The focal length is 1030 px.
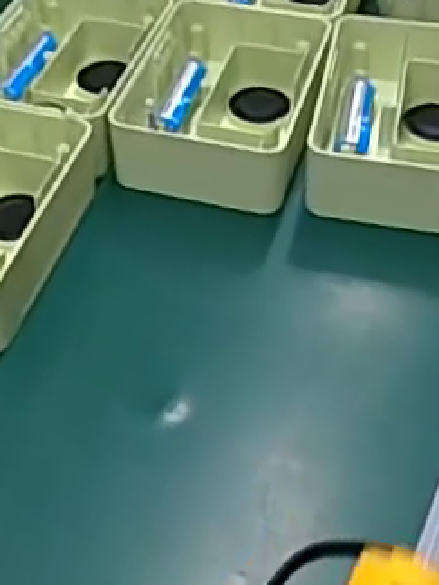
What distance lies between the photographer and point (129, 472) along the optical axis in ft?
1.61

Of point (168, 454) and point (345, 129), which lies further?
point (345, 129)

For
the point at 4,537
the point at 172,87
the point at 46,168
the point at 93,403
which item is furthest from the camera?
the point at 172,87

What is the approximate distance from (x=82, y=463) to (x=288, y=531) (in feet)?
0.33

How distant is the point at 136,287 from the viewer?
0.56 metres

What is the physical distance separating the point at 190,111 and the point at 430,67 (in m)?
0.15

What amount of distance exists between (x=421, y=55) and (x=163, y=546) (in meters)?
0.36

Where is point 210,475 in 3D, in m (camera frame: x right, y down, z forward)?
(-0.005, 0.083, 0.488)

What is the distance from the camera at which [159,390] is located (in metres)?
0.52

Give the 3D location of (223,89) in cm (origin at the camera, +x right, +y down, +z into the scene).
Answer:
(0.3, -13.3, 66.8)

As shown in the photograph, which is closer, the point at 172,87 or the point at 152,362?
the point at 152,362

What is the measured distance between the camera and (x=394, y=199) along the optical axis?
1.880ft

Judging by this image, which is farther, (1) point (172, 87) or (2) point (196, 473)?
(1) point (172, 87)

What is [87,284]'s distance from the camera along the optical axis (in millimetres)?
553

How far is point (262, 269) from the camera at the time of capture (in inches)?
23.00

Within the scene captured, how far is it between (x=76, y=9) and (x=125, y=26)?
0.04 meters

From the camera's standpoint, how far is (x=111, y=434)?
0.50 m

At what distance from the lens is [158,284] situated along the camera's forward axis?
1.836ft

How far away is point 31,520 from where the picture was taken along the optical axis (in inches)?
18.50

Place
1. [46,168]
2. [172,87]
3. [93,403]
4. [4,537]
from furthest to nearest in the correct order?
[172,87], [46,168], [93,403], [4,537]

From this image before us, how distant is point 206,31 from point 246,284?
0.624ft

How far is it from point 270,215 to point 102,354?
135 millimetres

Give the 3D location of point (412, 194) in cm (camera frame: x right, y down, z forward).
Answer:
(10.5, -5.4, 56.8)
